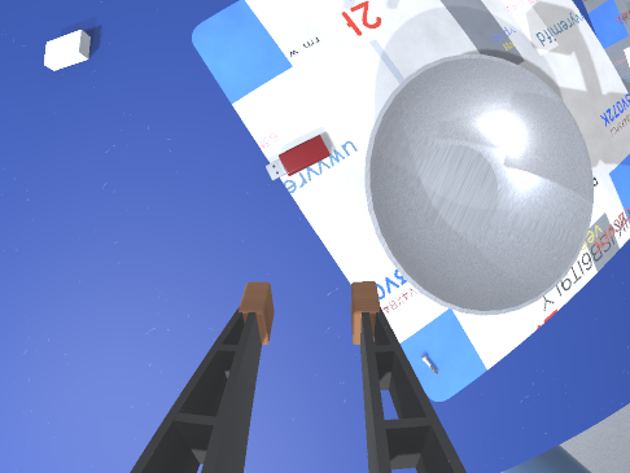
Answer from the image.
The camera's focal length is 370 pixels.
the plug at (298, 158) camera depth - 26.8 cm
the bowl at (478, 184) z distance from camera - 27.7 cm
lens-to-point at (484, 366) distance - 28.9 cm
